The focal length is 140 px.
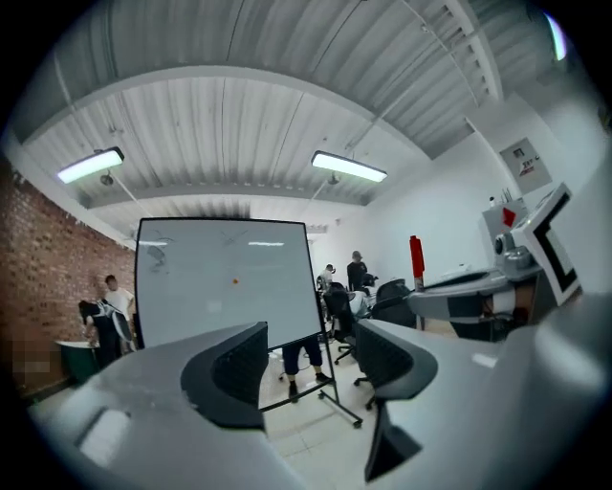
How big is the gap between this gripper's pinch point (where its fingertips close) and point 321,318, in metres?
1.02

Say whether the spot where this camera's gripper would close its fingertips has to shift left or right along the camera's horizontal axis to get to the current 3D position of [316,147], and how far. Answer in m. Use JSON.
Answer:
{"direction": "right", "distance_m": 0.071}

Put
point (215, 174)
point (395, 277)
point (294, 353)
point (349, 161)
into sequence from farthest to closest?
point (395, 277), point (215, 174), point (349, 161), point (294, 353)

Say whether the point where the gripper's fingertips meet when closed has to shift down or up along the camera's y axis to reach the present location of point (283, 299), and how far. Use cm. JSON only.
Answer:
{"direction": "down", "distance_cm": 27.5}

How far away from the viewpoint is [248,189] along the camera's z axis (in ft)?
7.10

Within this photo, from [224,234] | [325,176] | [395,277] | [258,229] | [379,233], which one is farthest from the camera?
[379,233]

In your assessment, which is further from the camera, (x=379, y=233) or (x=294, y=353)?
(x=379, y=233)

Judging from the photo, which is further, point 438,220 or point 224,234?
point 438,220

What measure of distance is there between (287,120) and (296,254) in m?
1.45

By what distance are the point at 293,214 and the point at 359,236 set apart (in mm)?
1713

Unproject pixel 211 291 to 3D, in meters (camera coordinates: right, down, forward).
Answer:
(-0.564, 0.238, 0.712)

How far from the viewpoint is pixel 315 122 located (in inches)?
51.51

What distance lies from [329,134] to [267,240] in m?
1.55

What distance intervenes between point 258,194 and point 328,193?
137.6 centimetres

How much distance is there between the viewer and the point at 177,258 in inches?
25.64

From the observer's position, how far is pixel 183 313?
0.59 meters

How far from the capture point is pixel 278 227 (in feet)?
3.41

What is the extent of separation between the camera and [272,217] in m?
3.47

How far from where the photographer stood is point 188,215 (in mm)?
2532

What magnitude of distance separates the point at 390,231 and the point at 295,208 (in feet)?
6.78

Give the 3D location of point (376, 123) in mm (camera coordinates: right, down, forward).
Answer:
(674, -1300, 1138)

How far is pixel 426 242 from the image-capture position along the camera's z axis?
197.9 cm

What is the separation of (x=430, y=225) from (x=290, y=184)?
2.42 m

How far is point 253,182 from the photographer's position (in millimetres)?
2135

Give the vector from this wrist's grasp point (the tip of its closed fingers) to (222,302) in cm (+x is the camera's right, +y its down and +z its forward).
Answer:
(-51.5, 25.2, 61.5)

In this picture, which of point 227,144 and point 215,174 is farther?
point 215,174

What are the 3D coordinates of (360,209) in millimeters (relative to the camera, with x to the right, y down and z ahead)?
(1197, -972, 3293)
